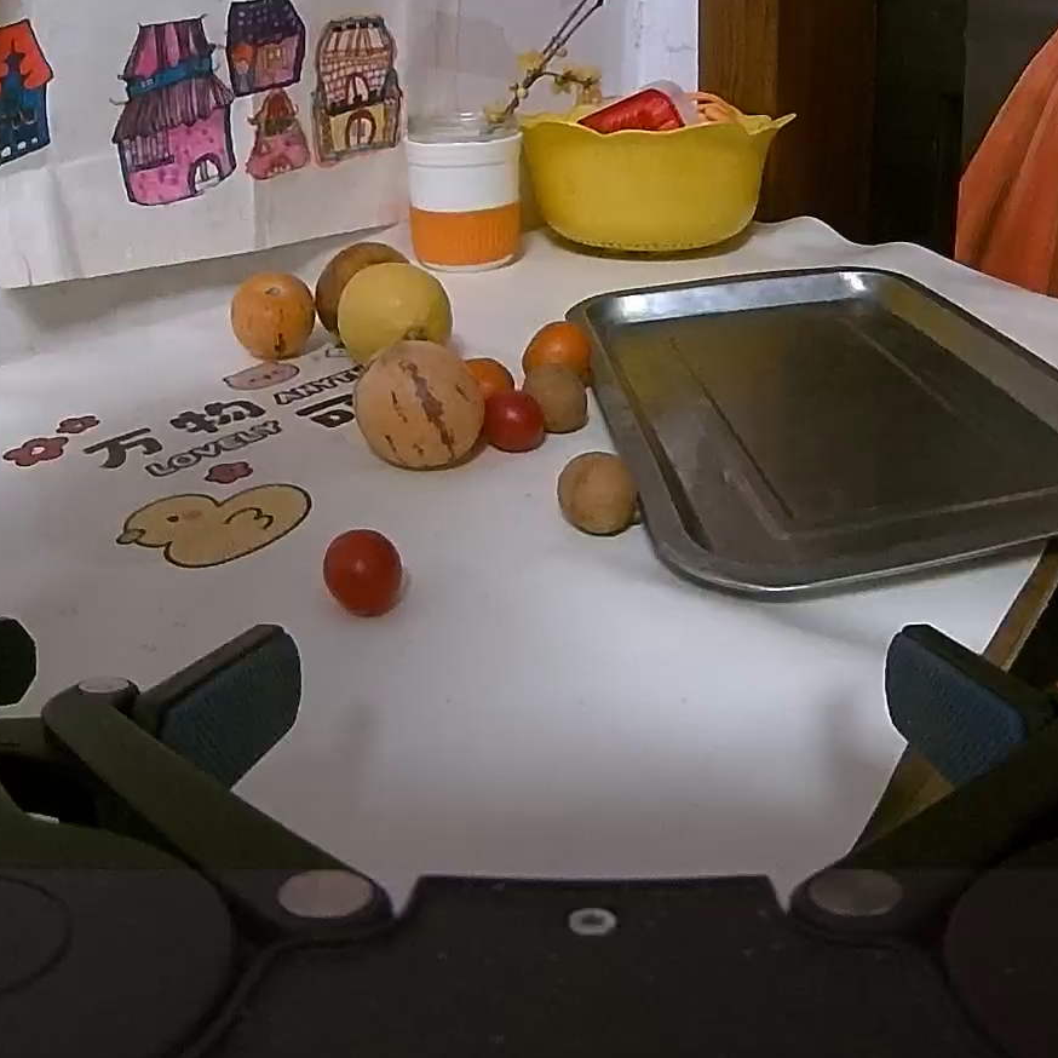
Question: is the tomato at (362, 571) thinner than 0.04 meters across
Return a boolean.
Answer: true

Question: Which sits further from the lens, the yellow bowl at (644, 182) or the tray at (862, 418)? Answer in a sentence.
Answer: Ranking the tray at (862, 418) and the yellow bowl at (644, 182) by depth, the farther comes out as the yellow bowl.

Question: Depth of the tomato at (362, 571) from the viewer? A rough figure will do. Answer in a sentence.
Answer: Measured from the camera, the tomato at (362, 571) is 25 centimeters away.

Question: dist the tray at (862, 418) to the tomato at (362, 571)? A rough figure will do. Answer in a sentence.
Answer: The distance separating the tray at (862, 418) and the tomato at (362, 571) is roughly 23 centimeters.

